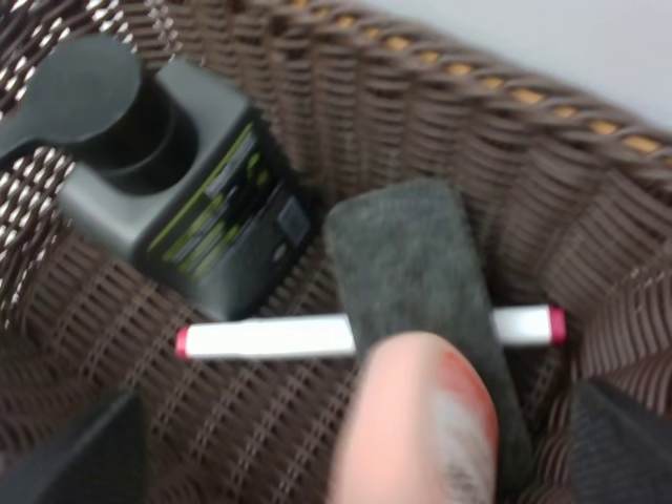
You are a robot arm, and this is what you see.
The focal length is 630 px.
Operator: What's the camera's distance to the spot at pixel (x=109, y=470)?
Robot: The depth is 9.0 cm.
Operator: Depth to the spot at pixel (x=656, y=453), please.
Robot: Its depth is about 8.8 cm.
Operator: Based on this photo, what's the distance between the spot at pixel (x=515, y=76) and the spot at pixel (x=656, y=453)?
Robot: My estimate is 14.6 cm.
